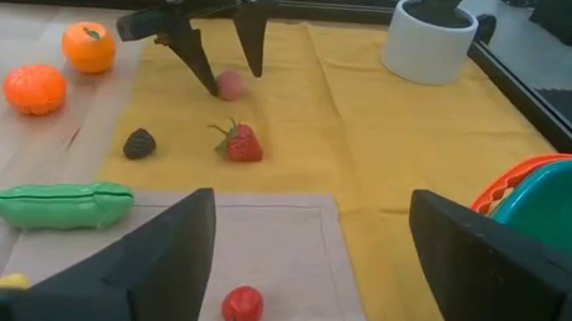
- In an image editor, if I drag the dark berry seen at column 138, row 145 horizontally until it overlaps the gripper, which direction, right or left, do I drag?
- right
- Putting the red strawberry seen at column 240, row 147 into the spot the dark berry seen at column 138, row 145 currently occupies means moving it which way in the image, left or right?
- left
